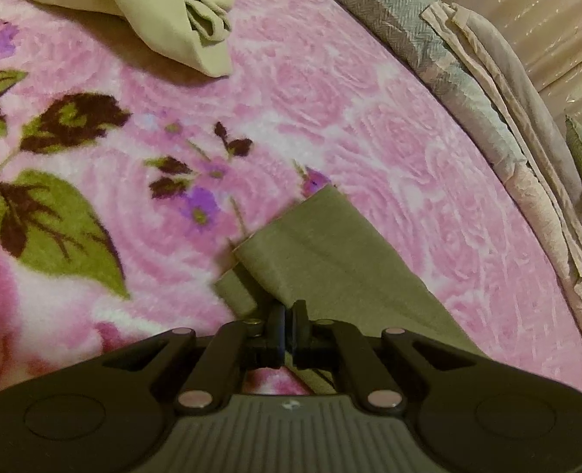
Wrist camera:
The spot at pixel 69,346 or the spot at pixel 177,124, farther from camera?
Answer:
the spot at pixel 177,124
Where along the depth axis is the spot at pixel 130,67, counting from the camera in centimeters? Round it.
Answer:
approximately 17 centimeters
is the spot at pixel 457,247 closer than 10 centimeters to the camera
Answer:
no
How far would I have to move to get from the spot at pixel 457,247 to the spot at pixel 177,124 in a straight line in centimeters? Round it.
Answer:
approximately 30 centimeters
